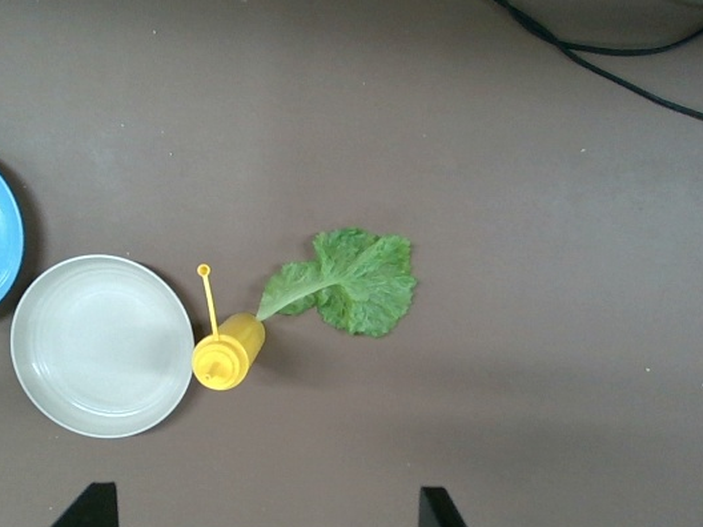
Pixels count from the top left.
Sliding the leaf straight sideways in the image until it meets the yellow bottle located at <225, 354>, which direction would it travel: left or right?
left
From the camera's view, does putting your hand on the right side of the yellow bottle located at <225, 354> and pushing move the yellow bottle located at <225, 354> toward the leaf?
no
